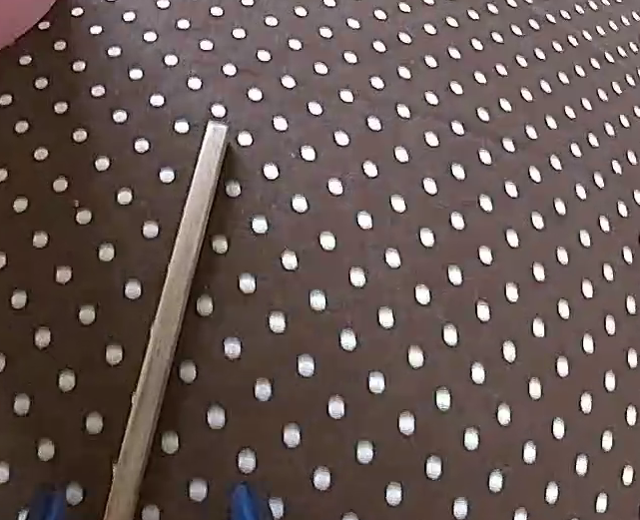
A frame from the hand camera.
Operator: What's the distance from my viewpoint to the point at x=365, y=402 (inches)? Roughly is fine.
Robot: 5 in
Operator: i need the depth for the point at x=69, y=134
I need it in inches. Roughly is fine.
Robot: 6 in
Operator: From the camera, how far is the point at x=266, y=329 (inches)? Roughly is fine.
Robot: 5 in
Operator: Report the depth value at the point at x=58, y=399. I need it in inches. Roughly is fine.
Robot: 5 in
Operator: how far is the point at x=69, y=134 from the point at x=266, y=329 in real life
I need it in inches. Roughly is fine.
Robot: 3 in
